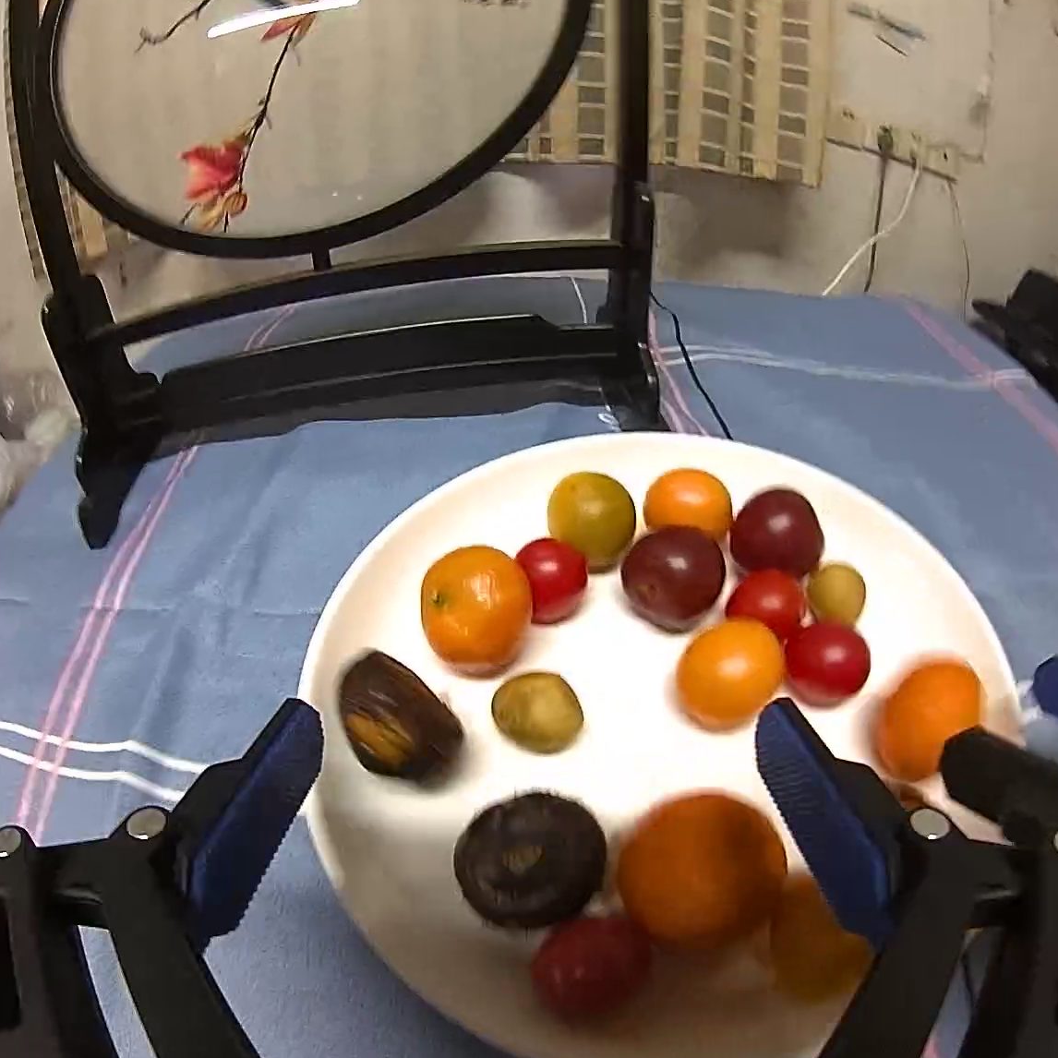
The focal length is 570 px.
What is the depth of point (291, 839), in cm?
16.1
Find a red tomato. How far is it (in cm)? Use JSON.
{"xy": [553, 567], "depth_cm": 20.8}
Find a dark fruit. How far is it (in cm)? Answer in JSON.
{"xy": [676, 567], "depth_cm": 19.9}
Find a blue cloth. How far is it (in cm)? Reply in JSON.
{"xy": [153, 651], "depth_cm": 21.2}
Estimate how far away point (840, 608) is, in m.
0.20
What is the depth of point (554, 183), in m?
0.81
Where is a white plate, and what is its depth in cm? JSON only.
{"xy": [707, 1021], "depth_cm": 10.7}
